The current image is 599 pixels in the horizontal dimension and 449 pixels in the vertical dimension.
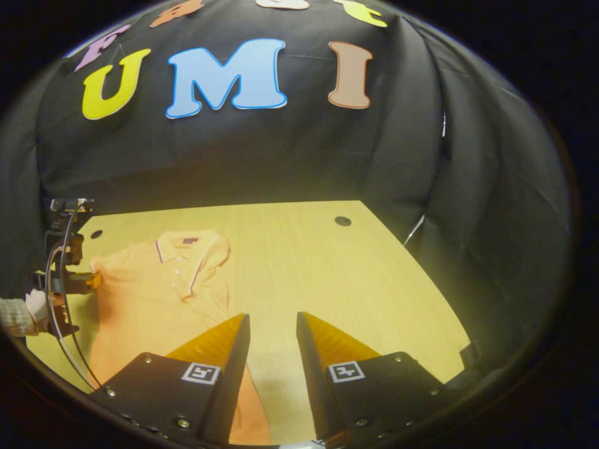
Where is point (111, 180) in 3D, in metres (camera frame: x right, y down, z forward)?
(-0.666, -0.192, 0.462)

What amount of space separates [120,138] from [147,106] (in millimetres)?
157

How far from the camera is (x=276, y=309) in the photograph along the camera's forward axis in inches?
12.50

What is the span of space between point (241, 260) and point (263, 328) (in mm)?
193

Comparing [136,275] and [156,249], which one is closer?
[136,275]

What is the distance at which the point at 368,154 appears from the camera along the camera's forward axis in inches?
24.32

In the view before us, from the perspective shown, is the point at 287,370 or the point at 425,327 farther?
the point at 425,327

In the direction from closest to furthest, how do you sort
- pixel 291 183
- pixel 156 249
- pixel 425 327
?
pixel 425 327 < pixel 156 249 < pixel 291 183

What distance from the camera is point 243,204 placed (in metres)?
0.670

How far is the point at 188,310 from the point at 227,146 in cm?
49.9

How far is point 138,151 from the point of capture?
17.37 inches

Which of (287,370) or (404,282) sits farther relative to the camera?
(404,282)

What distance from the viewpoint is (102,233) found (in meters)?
0.449

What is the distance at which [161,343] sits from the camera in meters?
0.207

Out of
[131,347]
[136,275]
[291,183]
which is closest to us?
[131,347]

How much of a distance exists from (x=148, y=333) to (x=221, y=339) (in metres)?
0.269

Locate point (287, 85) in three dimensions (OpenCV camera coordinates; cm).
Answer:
(-1.5, -44.2, 43.3)

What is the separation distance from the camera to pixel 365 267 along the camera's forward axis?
16.90 inches

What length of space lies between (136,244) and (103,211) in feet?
1.229

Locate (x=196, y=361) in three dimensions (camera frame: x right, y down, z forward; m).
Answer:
(-0.048, 0.078, 0.067)

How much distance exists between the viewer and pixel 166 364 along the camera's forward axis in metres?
0.053

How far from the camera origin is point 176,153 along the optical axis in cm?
49.2

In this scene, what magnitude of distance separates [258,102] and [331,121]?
22.4cm
